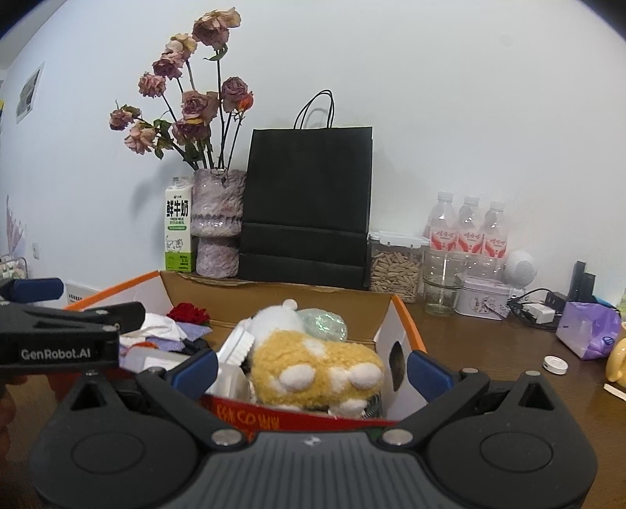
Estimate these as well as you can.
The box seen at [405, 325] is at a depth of 11 inches.
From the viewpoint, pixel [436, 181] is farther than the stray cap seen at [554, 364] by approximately 11 inches.
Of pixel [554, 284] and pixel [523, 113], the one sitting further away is pixel [554, 284].
